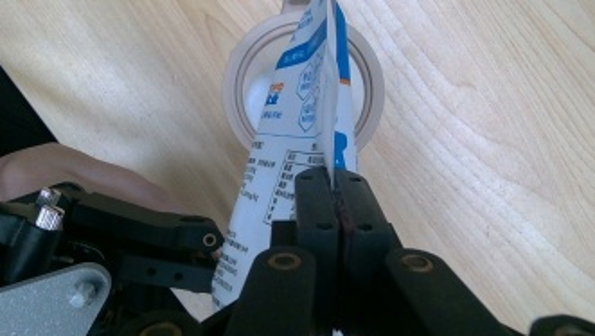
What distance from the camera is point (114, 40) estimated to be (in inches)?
10.99

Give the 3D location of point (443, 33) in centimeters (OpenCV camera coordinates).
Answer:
(10.5, -9.8, 28.8)

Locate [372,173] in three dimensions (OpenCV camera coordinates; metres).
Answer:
(0.055, 0.004, 0.287)

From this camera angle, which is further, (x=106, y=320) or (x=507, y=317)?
(x=507, y=317)

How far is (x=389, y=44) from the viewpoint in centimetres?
28.7

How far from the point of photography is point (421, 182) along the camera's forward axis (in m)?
0.29

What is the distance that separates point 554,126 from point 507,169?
47 mm

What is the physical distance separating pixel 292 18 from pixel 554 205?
0.24 meters

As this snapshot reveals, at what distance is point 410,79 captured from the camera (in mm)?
288

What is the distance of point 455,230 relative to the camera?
11.42 inches

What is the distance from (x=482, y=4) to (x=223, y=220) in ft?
0.80

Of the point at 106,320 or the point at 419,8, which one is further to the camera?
the point at 419,8

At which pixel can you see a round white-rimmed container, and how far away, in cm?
[241,70], 19.5 cm

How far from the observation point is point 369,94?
0.20m

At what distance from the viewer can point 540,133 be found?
0.958ft

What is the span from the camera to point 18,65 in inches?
10.92

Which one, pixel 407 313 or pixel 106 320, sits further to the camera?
pixel 106 320

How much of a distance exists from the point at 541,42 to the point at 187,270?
294 mm
